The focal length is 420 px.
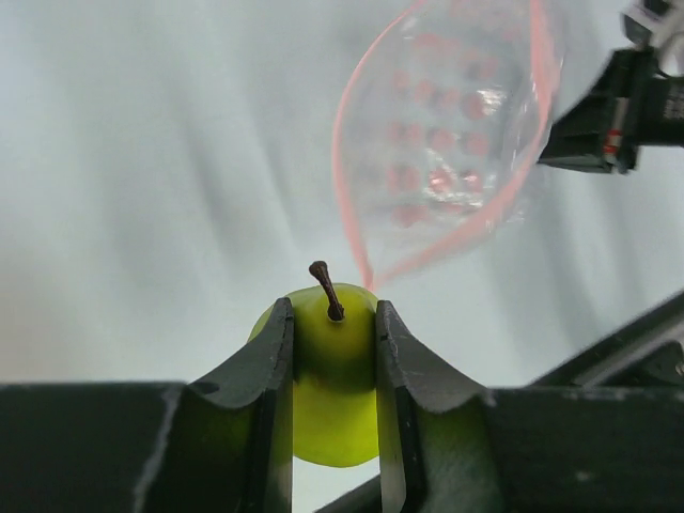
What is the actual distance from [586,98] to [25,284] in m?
0.496

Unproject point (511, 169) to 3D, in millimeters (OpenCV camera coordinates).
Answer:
(180, -93, 449)

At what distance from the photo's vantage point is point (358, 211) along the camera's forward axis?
39.6 centimetres

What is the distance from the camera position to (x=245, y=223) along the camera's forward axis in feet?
1.182

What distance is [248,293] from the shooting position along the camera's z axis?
362 millimetres

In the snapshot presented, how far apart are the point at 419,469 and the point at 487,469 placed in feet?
0.083

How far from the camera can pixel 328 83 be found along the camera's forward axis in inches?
15.08

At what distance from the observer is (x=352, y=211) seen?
1.292ft

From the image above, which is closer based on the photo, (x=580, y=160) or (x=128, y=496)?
(x=128, y=496)

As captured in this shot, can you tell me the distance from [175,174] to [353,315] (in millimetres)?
267

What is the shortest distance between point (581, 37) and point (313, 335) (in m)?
0.554

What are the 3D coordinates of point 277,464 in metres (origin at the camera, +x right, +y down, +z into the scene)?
(-0.013, 0.039, 0.076)

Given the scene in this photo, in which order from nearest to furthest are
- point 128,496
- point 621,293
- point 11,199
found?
point 128,496, point 11,199, point 621,293

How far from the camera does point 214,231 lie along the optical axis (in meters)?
0.351

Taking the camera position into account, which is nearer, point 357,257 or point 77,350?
point 77,350

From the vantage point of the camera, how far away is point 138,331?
33.2cm

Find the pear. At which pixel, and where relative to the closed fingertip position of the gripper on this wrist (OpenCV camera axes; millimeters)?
(333, 363), offset (-2, 14, -27)

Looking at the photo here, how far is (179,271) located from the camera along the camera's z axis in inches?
13.49
